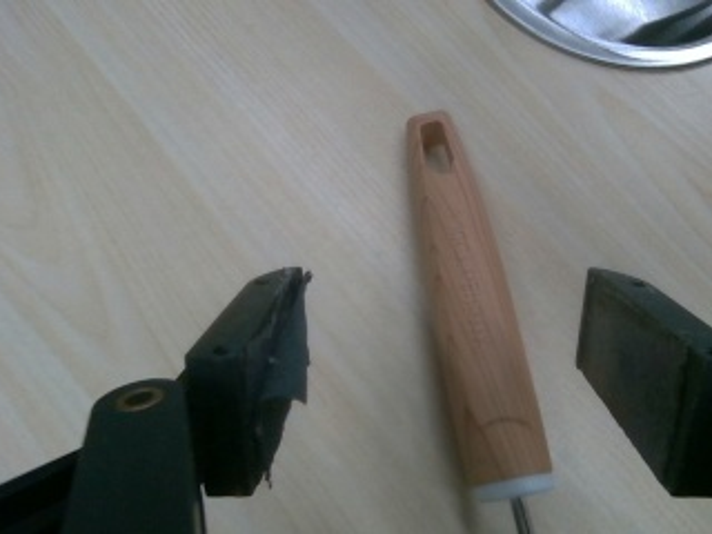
How far back from the lens is the wooden handle at (472, 323), in centimetres? Roughly is fine.
Answer: 13 centimetres
Along the optical axis, what's the offset from the point at (152, 394) to the point at (192, 90), in centimetres? Roughly is fine.
Answer: 11 centimetres
How far does the point at (152, 394) sit from the wooden handle at (472, 323), in centimetres? Roughly is fine.
Answer: 9 centimetres
